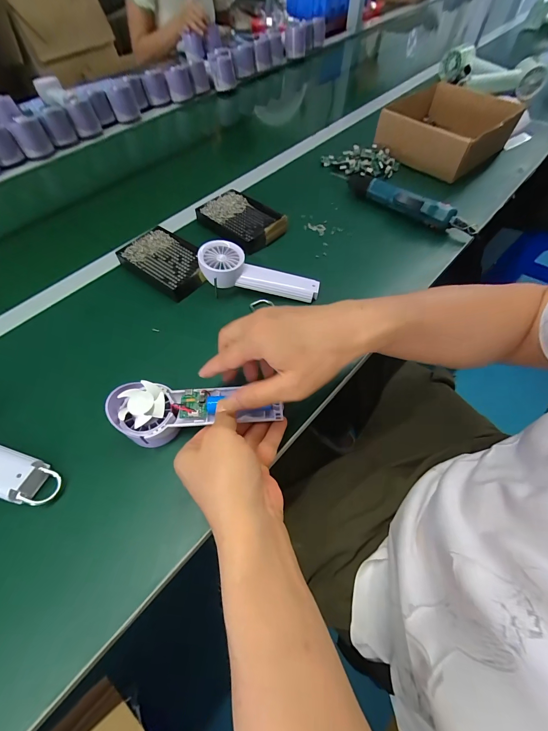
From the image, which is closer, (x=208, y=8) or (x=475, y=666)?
(x=475, y=666)

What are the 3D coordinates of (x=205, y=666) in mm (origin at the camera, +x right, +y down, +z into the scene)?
(-86, 371, 348)

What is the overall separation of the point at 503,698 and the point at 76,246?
750 mm

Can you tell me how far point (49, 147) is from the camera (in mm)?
698

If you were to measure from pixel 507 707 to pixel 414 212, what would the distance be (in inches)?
22.57

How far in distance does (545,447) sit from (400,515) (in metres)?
0.16

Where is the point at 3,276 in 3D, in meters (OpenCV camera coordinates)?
(-0.448, -0.144, 0.485)

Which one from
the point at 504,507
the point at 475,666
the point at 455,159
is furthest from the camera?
the point at 455,159

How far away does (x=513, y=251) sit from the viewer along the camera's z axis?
1282 mm

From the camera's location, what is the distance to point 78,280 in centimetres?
45.8

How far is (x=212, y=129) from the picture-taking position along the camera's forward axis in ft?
3.31

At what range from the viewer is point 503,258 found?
1.30m

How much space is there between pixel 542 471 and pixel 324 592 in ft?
0.92

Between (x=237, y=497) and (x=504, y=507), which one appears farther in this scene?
(x=504, y=507)

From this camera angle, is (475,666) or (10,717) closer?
(475,666)

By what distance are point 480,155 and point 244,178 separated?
457 mm

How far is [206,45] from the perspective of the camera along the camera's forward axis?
3.520 ft

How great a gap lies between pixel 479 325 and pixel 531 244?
131.9cm

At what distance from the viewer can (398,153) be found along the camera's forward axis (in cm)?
66.5

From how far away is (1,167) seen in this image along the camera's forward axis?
2.155 ft

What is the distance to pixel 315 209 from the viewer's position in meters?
0.56

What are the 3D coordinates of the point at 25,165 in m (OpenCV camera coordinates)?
(-0.566, -0.453, 0.680)

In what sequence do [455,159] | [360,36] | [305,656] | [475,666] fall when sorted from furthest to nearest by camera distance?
[360,36] → [455,159] → [475,666] → [305,656]
